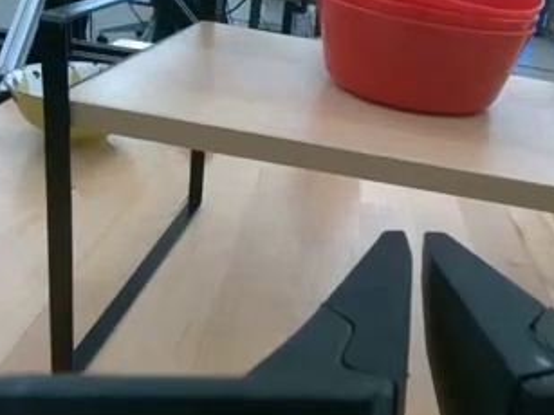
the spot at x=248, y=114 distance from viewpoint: 0.26 metres
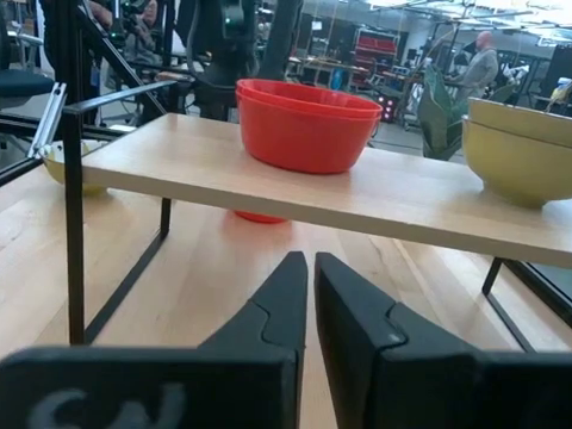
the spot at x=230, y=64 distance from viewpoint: 0.51 metres
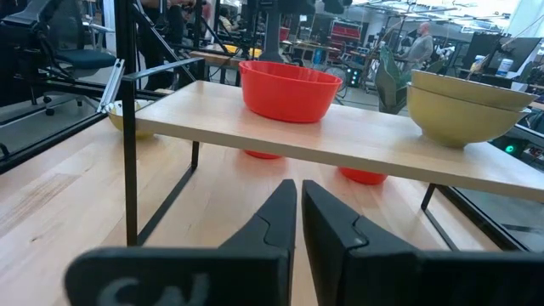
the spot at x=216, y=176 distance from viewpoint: 0.46 metres
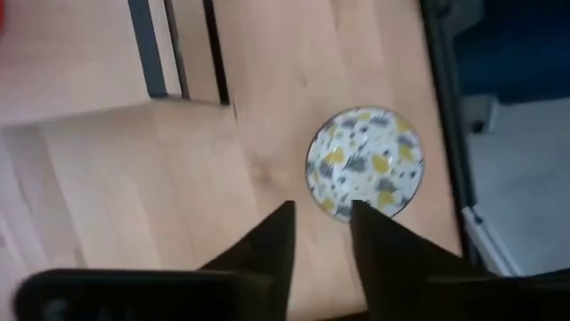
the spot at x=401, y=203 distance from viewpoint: 0.30 metres
